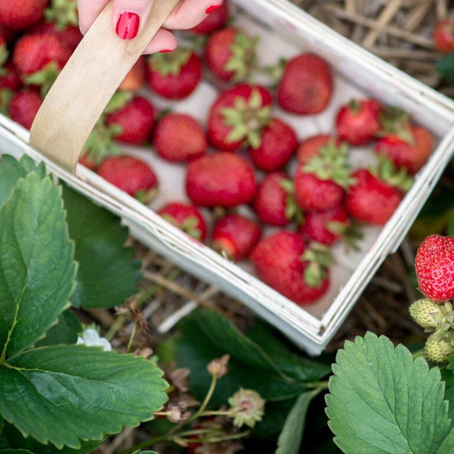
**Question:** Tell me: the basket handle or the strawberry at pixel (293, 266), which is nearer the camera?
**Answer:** the basket handle

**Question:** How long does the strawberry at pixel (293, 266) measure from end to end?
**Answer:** 1.9 inches

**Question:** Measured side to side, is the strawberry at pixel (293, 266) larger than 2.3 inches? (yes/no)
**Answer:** no

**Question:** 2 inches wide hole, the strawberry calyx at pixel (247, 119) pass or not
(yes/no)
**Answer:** yes

